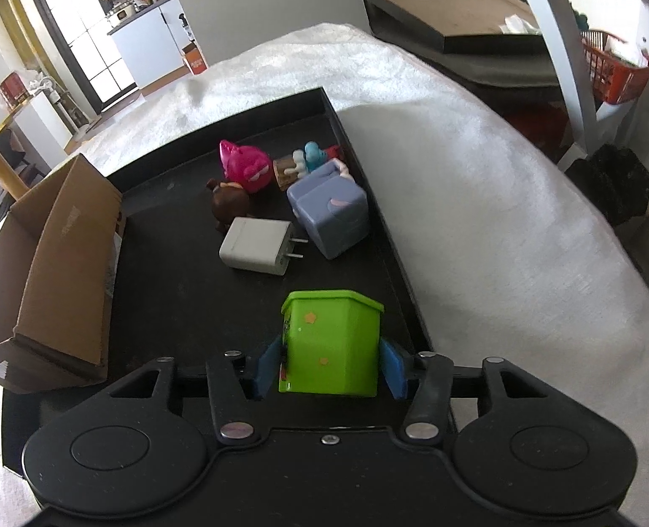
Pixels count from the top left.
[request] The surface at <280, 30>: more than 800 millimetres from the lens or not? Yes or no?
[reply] yes
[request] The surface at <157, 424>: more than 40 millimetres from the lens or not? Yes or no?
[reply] yes
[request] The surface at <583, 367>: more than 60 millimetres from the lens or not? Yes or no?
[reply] yes
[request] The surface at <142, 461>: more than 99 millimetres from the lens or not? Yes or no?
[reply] no
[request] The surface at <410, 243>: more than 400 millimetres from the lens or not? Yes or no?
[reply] no
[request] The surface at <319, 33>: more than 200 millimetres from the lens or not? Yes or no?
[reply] yes
